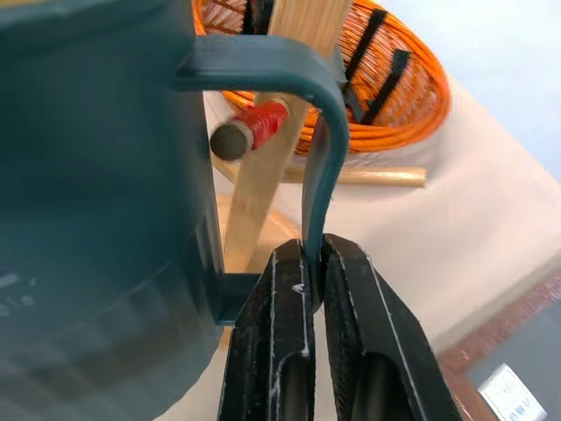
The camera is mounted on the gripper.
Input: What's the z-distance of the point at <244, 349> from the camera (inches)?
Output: ~2.4 in
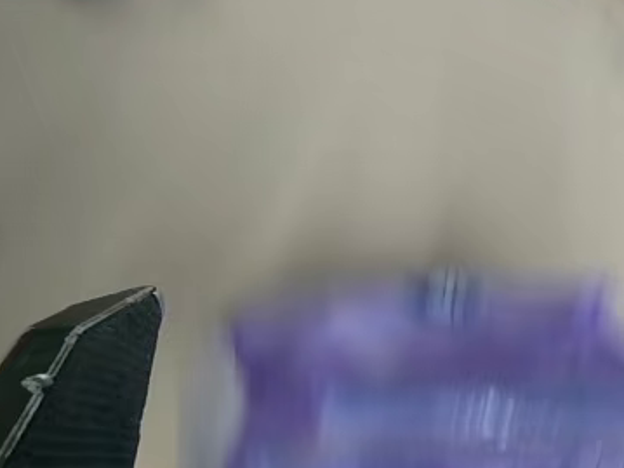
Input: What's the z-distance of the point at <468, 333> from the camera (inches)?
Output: ~6.0 in
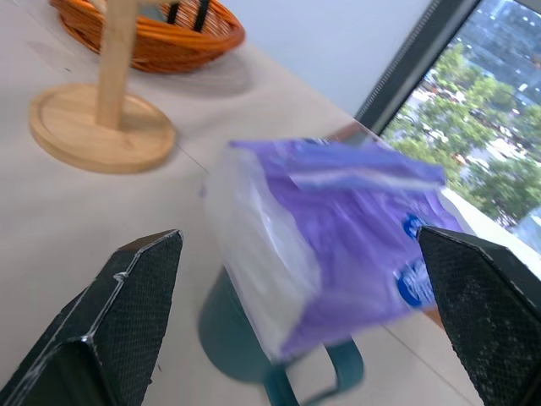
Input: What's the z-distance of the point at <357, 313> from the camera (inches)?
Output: ~4.9 in
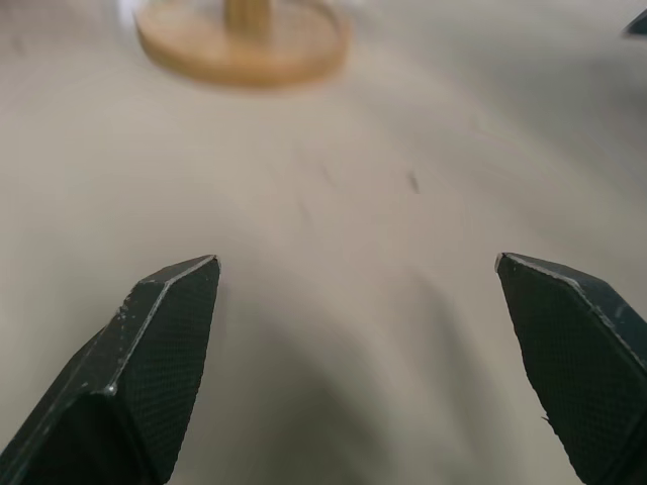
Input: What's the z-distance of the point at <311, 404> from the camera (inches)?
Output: ~4.1 in
